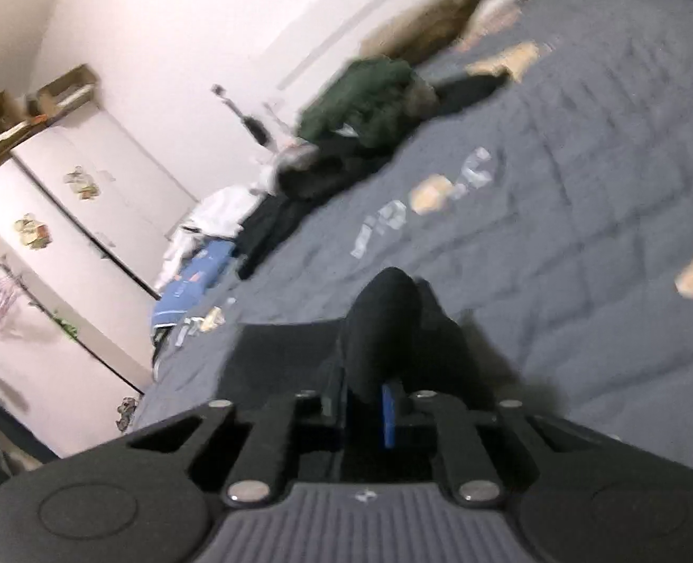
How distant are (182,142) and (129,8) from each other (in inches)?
37.85

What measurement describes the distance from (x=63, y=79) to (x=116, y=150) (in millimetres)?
672

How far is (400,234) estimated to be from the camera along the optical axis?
43.3 cm

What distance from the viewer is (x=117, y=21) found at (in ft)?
5.434

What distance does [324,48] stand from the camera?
1527 millimetres

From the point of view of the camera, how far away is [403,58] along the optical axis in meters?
1.164

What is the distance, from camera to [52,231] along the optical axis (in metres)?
1.738

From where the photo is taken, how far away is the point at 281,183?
0.786 m

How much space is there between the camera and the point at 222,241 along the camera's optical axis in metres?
1.238

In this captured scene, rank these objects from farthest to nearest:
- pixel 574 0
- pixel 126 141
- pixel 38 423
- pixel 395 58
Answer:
1. pixel 126 141
2. pixel 38 423
3. pixel 395 58
4. pixel 574 0

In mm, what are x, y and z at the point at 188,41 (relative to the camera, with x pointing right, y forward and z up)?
(-858, 1699, 1275)

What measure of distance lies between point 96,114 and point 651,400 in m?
2.944

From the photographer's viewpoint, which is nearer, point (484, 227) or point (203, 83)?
point (484, 227)

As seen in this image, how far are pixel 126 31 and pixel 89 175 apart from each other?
35.52 inches

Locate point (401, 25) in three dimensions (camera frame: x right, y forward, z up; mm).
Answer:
(176, 1124, 870)

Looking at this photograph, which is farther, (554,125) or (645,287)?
(554,125)

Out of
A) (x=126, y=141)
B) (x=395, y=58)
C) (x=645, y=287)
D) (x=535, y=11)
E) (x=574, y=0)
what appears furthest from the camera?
(x=126, y=141)

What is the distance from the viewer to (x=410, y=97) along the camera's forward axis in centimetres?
68.3

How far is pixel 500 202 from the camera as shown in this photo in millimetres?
336

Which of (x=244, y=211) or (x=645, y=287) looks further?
(x=244, y=211)

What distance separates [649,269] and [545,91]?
348mm

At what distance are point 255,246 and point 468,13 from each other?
1.028 metres

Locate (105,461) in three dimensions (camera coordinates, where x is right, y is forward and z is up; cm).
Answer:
(-4.3, 5.5, -3.2)
